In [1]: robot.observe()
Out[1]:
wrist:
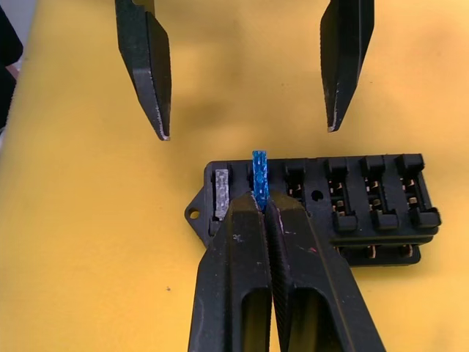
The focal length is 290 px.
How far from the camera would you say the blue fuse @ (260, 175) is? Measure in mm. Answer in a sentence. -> The z-distance from the camera to the blue fuse @ (260, 175) is 102 mm.
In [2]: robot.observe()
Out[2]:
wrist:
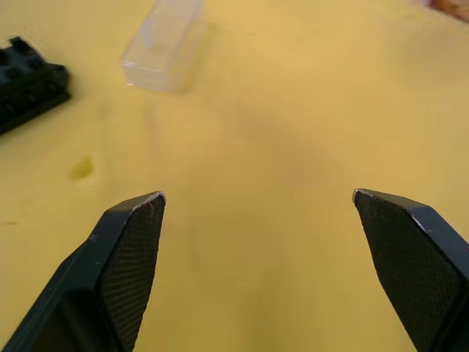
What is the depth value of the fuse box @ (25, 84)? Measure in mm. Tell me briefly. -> The scene depth at the fuse box @ (25, 84) is 175 mm.
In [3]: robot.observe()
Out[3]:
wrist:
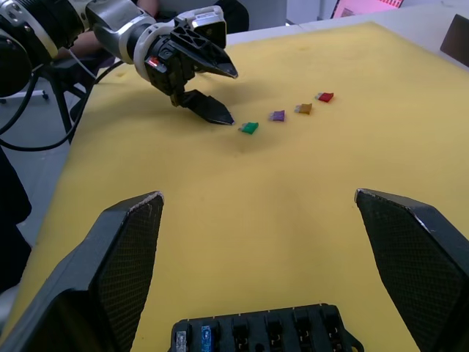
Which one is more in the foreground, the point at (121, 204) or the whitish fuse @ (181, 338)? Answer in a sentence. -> Weighing the point at (121, 204) against the whitish fuse @ (181, 338) for camera distance, the nearer is the point at (121, 204).
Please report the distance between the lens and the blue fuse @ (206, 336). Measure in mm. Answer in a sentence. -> The estimated depth of the blue fuse @ (206, 336) from the camera is 138 mm.
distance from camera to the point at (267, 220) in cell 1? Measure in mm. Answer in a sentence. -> The point at (267, 220) in cell 1 sits 87 mm from the camera.
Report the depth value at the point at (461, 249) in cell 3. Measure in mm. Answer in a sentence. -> The distance between the camera and the point at (461, 249) in cell 3 comes out to 62 mm.
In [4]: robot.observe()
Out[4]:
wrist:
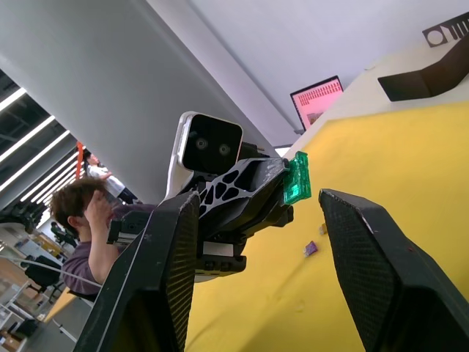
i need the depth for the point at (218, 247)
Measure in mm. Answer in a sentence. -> The estimated depth of the point at (218, 247) from the camera is 150 mm.
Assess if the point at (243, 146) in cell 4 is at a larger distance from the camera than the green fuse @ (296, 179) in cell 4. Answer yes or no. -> yes
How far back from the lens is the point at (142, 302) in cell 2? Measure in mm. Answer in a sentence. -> Looking through the camera, the point at (142, 302) in cell 2 is about 78 mm away.
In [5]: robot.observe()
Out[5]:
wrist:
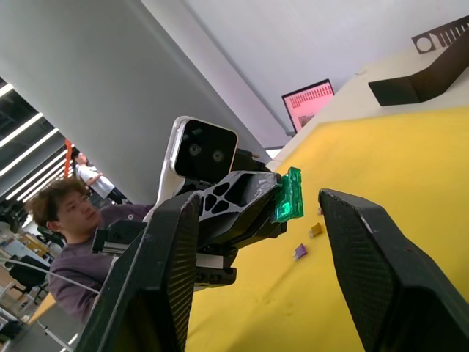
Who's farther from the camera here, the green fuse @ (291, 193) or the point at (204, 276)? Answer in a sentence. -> Of the green fuse @ (291, 193) and the point at (204, 276), the one farther from the camera is the point at (204, 276).
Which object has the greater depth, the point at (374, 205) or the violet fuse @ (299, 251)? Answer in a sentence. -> Comparing how far the point at (374, 205) and the violet fuse @ (299, 251) are from the camera, the farther is the violet fuse @ (299, 251).
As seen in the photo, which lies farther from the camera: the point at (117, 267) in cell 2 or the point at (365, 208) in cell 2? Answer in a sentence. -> Depth comparison of the point at (117, 267) in cell 2 and the point at (365, 208) in cell 2: the farther is the point at (365, 208) in cell 2.
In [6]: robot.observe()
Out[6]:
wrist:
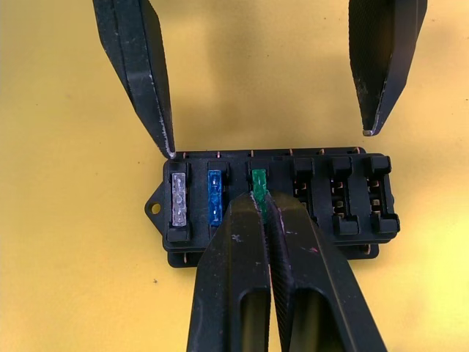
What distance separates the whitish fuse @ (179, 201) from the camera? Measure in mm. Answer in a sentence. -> The distance between the lens and the whitish fuse @ (179, 201) is 103 mm.
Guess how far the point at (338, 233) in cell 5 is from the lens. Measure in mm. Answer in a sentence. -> The point at (338, 233) in cell 5 sits 89 mm from the camera.
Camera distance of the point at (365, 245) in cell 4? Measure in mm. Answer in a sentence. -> The distance between the lens and the point at (365, 245) in cell 4 is 71 mm.
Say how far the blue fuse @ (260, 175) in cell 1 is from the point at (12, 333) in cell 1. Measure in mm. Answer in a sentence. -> The 3D distance between the blue fuse @ (260, 175) in cell 1 and the point at (12, 333) in cell 1 comes to 118 mm.
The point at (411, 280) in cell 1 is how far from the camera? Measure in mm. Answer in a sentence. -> Looking through the camera, the point at (411, 280) in cell 1 is about 116 mm away.
